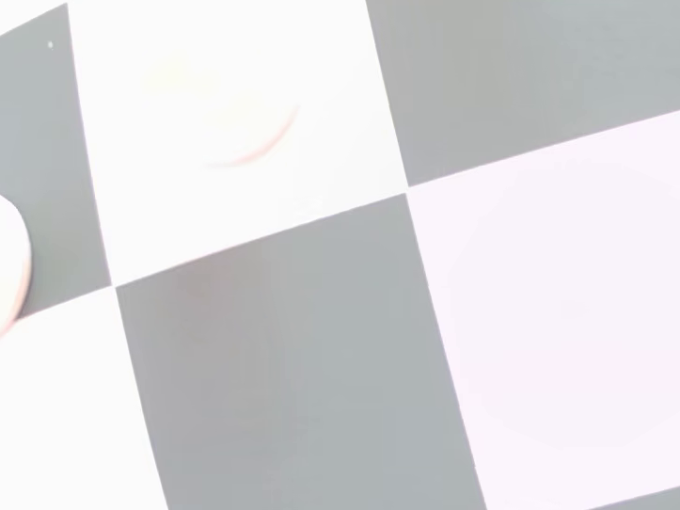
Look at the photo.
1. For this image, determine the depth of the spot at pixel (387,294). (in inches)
The spot at pixel (387,294) sits about 4.9 inches away.
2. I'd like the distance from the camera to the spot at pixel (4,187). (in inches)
5.5 inches or so.
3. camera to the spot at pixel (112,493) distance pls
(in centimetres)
The spot at pixel (112,493) sits about 13.3 centimetres away.
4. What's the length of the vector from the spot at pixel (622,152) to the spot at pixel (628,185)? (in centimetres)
It comes to 0.4 centimetres.
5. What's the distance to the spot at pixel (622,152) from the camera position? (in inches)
The camera is 4.6 inches from the spot at pixel (622,152).
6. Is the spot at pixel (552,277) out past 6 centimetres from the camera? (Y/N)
Y.
